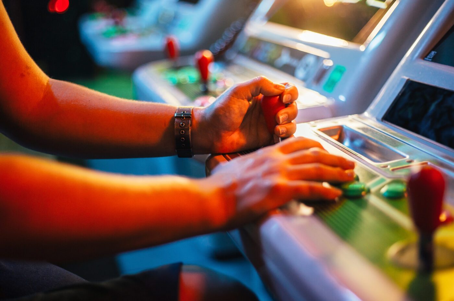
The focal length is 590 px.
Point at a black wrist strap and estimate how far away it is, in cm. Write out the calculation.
Pixel: (183, 131)
Edge pixels: (183, 106), (183, 157)
Size in pixels = 157 − 106 = 51 px
Actual size ≈ 6.0 cm
Distance = focal length × actual size / size in pixels = 590 × 6.0 / 51 = 69.4 cm
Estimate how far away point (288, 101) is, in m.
0.645
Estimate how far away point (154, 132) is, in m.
0.702
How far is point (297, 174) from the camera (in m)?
0.516
